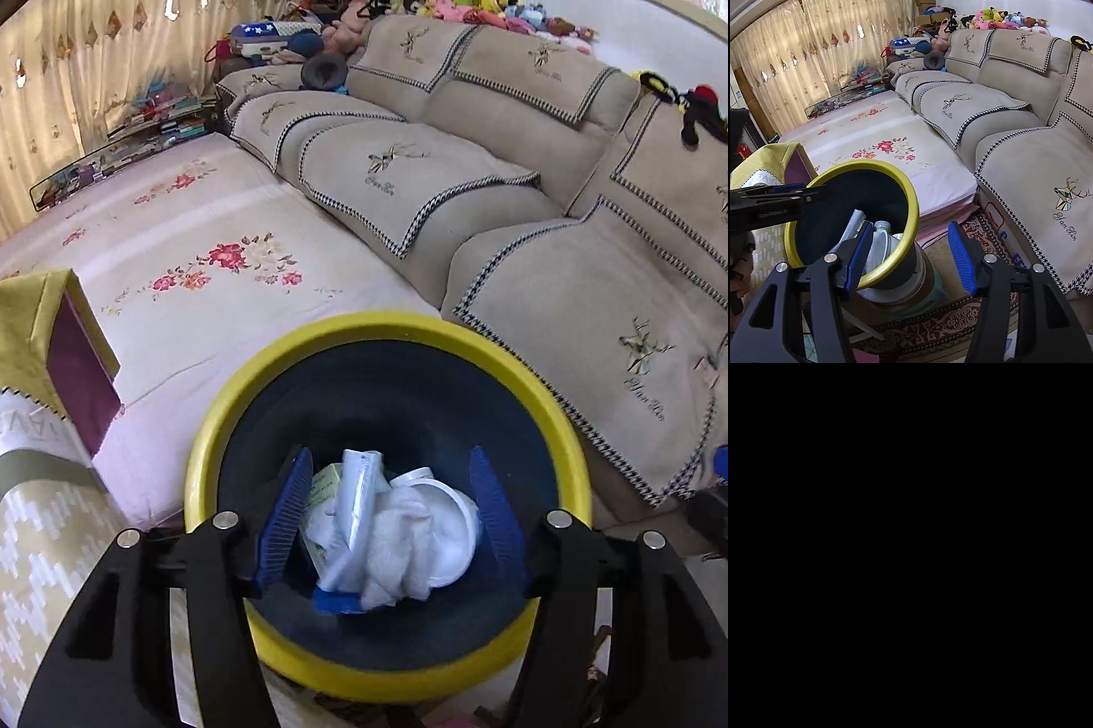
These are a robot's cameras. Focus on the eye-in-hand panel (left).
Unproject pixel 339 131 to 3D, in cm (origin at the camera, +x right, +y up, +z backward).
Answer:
(-8.9, 74.5, -92.5)

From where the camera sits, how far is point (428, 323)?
22.5cm

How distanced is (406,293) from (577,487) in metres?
0.772

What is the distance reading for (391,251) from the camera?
81.8cm

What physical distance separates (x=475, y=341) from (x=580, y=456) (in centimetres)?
10.3

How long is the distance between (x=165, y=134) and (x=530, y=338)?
2215 millimetres

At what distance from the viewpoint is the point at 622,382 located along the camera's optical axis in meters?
0.498

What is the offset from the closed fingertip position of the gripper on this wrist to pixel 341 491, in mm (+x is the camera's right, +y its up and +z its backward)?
(-24, -45, -82)

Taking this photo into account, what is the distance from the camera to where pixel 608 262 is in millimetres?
645

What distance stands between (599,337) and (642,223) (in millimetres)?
519

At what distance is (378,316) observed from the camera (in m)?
0.223

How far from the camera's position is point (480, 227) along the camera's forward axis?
0.710 m

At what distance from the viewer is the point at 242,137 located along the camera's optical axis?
130.9 cm

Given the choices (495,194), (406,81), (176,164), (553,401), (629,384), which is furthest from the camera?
(176,164)

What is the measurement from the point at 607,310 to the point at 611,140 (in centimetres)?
67.8

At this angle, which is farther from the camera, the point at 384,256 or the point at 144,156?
the point at 144,156

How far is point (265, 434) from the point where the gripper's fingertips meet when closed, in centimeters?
10.9

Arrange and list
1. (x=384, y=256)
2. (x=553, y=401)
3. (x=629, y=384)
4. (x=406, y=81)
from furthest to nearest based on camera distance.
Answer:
(x=406, y=81) → (x=384, y=256) → (x=629, y=384) → (x=553, y=401)

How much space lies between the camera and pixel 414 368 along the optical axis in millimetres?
245

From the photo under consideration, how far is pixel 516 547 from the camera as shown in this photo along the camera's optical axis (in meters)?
0.068

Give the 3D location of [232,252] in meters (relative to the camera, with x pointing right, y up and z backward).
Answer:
(-0.405, 0.340, -0.964)

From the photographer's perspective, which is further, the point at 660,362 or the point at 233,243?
the point at 233,243

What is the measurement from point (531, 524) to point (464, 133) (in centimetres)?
136.6

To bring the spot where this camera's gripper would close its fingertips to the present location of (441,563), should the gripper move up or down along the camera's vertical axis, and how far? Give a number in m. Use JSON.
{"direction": "down", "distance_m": 0.116}

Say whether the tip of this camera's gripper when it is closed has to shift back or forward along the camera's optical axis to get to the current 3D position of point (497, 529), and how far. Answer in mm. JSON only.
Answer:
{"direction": "back", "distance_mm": 46}

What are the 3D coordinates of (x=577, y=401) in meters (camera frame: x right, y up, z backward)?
(0.395, -0.069, -0.550)

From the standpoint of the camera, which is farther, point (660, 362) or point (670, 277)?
point (670, 277)
